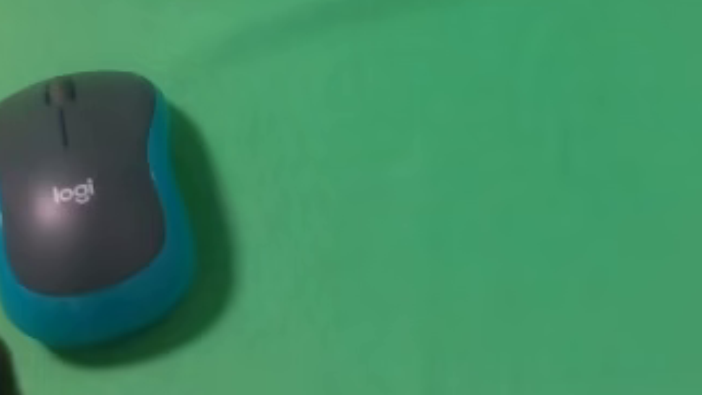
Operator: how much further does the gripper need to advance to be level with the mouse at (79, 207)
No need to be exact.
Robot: 23 cm
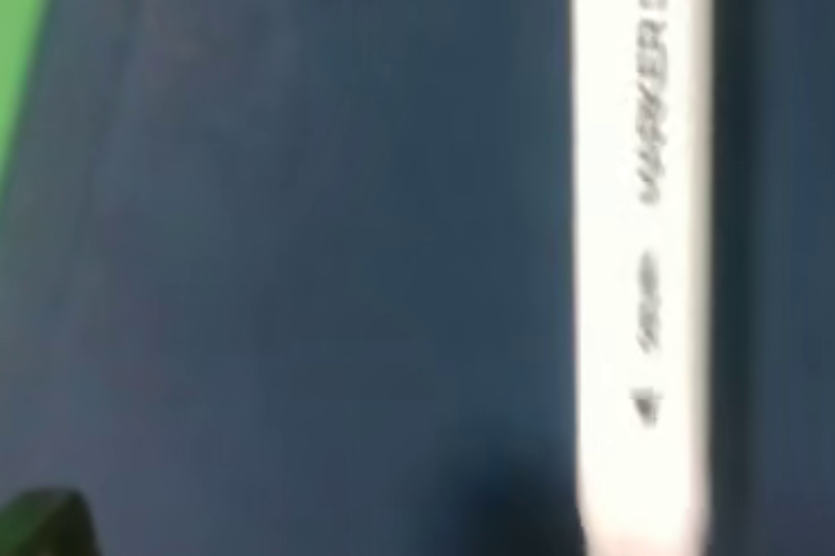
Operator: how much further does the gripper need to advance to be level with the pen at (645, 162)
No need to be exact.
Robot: 5 cm
